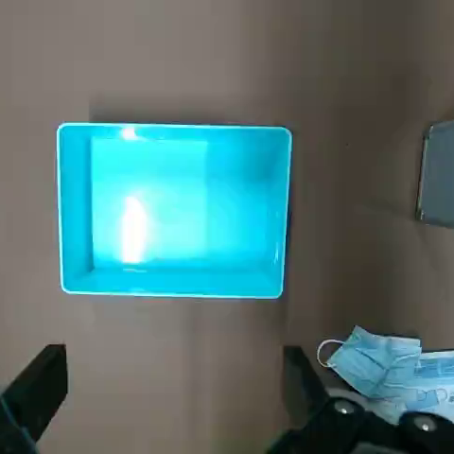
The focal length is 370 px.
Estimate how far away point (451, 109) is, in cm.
58.8
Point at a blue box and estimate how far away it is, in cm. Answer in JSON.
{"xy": [172, 210], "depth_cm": 61.1}
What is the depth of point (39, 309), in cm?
63.8
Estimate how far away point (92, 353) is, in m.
0.65
